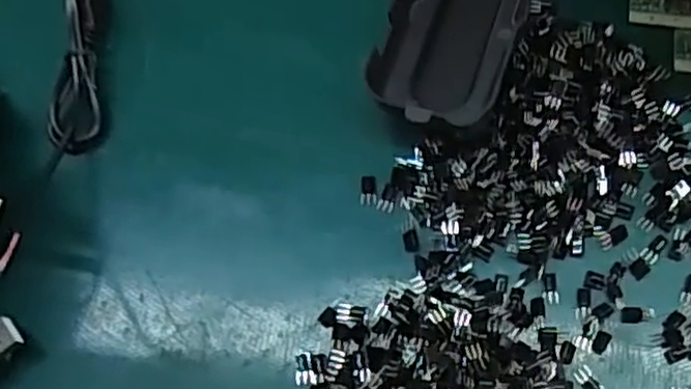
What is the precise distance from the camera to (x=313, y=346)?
26.5 centimetres

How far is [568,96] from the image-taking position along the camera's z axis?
0.279m

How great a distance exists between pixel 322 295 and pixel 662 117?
154mm

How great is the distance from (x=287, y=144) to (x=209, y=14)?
7.9cm

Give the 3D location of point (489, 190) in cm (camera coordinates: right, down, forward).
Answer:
(5.7, -0.2, 27.2)

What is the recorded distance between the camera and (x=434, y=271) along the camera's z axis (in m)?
0.266

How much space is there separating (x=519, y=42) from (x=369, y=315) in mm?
132

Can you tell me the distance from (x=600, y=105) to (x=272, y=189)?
138 millimetres

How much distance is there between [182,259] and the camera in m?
0.293

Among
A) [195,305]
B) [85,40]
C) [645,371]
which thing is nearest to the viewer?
[645,371]

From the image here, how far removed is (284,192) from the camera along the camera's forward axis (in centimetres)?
29.5

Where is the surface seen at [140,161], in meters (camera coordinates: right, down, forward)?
(-0.081, -0.012, 0.317)

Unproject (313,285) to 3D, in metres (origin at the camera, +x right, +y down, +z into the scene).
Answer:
(-0.011, 0.035, 0.276)

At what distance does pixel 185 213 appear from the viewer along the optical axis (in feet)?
0.989

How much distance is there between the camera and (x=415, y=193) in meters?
0.278

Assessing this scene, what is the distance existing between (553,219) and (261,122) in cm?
12.9

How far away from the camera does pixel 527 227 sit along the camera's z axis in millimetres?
265

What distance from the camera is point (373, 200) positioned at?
0.286m

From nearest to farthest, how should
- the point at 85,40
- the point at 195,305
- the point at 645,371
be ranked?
the point at 645,371 < the point at 195,305 < the point at 85,40

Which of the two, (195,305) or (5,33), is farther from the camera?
(5,33)

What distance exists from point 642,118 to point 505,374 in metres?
0.120

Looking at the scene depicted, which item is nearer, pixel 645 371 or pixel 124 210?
pixel 645 371
